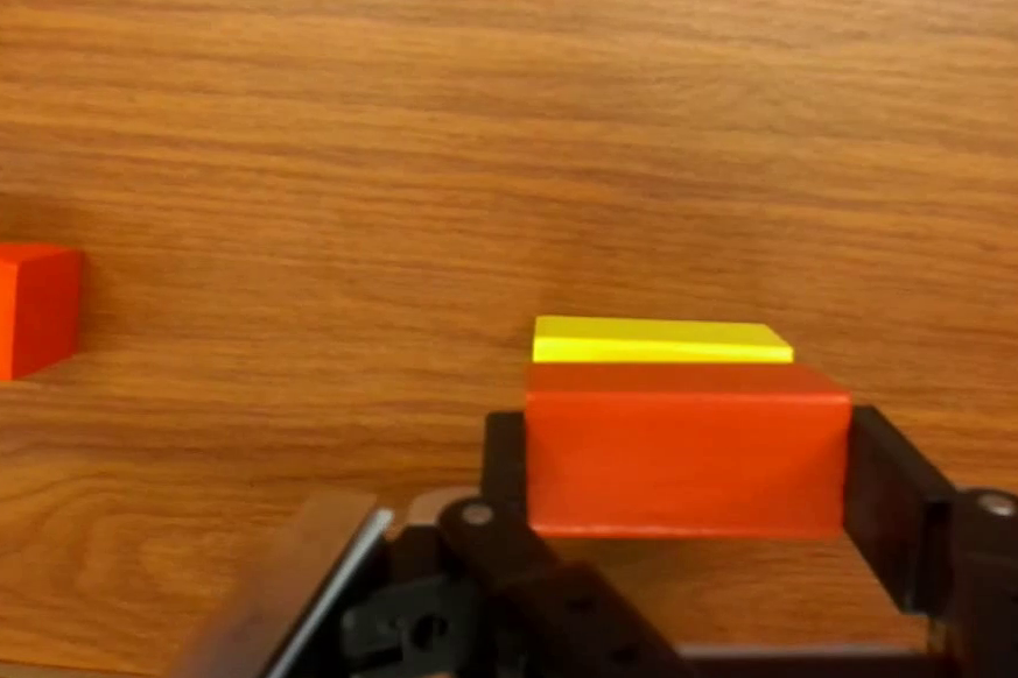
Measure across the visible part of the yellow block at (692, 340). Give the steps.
Physical span: about 5.9 cm
Edge pixels: (533, 339), (785, 341)
Span in pixels = sqrt((785 - 533)^2 + (341 - 339)^2) = 252 px
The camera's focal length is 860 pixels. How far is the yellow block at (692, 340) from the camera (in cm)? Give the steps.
Distance = focal length * physical span / span in pixels = 860 * 5.9 / 252 = 20.1 cm
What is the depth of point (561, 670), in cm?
9.0
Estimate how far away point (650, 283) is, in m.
0.227
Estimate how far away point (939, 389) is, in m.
0.231
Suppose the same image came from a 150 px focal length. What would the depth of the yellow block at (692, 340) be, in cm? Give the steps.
Distance = focal length * physical span / span in pixels = 150 * 5.9 / 252 = 3.5 cm
